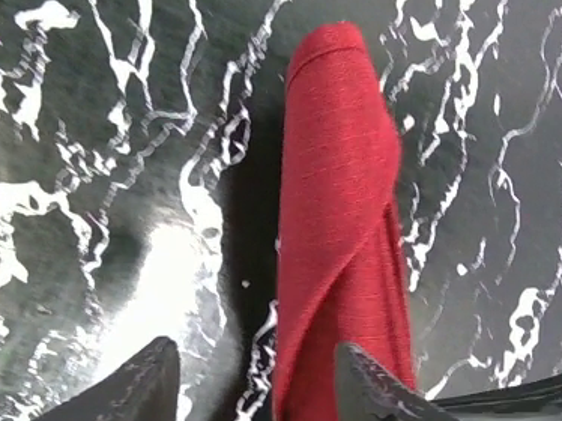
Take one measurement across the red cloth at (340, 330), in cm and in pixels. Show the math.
Physical span ≈ 4.9 cm
Opposite edges: (279, 327), (409, 335)
Span in the image = √((409 − 279)² + (335 − 327)²) = 130 px
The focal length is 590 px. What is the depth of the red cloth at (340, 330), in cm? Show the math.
Depth = focal length × physical span ÷ span in the image = 590 × 4.9 ÷ 130 = 22.2 cm
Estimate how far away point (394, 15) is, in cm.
30.0
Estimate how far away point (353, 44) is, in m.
0.22
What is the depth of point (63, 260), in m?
0.26
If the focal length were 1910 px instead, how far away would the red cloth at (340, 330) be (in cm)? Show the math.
Depth = focal length × physical span ÷ span in the image = 1910 × 4.9 ÷ 130 = 72.0 cm
